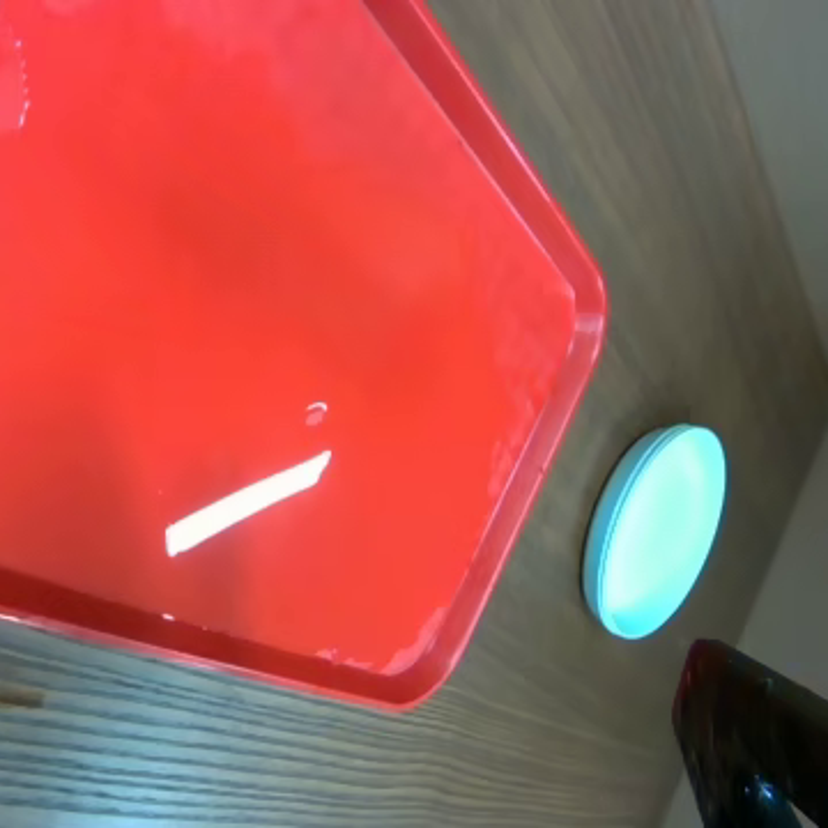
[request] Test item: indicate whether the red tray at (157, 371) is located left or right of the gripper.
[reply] Left
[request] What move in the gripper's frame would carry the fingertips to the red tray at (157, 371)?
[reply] Left 5.8 centimeters, then down 4.3 centimeters, then forward 20.4 centimeters
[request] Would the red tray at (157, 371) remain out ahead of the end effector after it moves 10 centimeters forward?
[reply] Yes
